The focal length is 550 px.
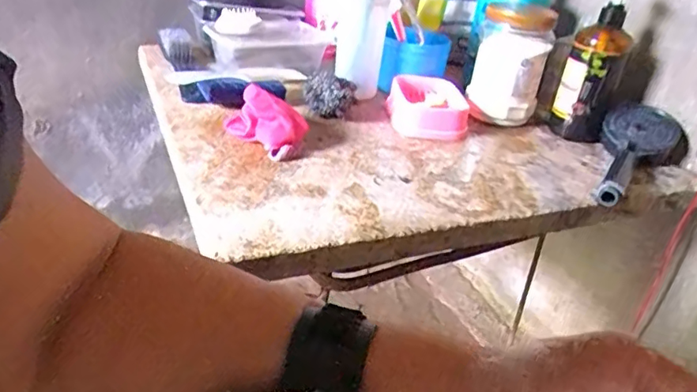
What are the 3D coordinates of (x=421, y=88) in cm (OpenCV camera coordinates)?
(10.6, -15.6, 79.8)

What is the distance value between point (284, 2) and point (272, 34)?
102mm

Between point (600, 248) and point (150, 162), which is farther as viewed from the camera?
point (150, 162)

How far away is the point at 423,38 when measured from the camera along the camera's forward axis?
817 millimetres

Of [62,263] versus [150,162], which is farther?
[150,162]

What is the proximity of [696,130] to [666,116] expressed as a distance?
45mm

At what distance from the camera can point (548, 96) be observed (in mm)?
803

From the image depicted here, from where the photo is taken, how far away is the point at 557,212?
0.578 meters

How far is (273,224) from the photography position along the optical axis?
1.596 feet

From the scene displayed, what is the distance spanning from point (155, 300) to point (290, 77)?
562mm

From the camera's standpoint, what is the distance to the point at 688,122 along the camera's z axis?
29.00 inches

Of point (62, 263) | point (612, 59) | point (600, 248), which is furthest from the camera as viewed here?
point (600, 248)

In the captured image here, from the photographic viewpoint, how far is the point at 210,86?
2.269ft

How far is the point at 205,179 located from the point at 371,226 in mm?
173

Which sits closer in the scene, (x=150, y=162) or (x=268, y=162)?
(x=268, y=162)

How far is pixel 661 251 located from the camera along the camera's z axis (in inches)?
29.98

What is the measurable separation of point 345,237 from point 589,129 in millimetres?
444

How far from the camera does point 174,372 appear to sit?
0.259m

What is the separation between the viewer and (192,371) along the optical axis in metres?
0.259

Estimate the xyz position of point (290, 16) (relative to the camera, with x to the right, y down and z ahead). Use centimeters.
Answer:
(-10.0, -30.7, 94.1)

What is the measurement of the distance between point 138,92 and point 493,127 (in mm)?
625

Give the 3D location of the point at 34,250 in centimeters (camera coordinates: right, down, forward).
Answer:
(-14.8, 2.5, 25.8)

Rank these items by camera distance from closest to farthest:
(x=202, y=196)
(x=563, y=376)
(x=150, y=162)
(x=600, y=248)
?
(x=563, y=376), (x=202, y=196), (x=600, y=248), (x=150, y=162)
